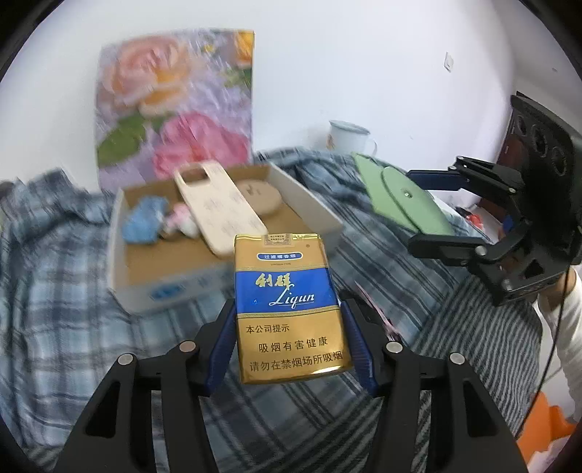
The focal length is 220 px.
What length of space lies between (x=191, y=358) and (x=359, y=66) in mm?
732

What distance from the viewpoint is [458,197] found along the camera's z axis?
5.579ft

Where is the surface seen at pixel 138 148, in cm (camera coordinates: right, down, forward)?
(-25.8, -16.5, 28.8)

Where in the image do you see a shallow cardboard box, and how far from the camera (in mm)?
[160,287], 154 mm

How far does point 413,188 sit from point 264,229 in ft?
0.55

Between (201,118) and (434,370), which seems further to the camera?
(201,118)

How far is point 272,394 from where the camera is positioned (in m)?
0.14

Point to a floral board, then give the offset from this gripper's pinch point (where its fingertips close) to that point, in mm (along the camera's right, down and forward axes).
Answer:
[175,106], offset (-197, -272, 157)

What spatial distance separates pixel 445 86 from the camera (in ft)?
2.21

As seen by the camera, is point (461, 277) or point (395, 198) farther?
point (461, 277)

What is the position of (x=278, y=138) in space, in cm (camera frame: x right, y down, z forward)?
(-3.3, -27.5, 52.6)

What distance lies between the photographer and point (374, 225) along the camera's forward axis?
30.9cm

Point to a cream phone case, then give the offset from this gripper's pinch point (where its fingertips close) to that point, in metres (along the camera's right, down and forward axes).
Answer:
[218,207], offset (-0.085, -0.079, 0.121)

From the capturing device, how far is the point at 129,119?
25.6 cm

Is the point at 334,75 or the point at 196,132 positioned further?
the point at 334,75

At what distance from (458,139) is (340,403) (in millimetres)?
1576

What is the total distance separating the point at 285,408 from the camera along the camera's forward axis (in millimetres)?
131

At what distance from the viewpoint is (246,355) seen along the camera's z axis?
0.294ft

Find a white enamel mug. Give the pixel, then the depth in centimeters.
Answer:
[347,138], 47.2 centimeters

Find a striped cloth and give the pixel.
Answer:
[484, 328]

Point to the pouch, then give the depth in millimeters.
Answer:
(404, 197), 136 millimeters

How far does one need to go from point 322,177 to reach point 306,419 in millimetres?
344

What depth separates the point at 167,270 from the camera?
20.4 cm
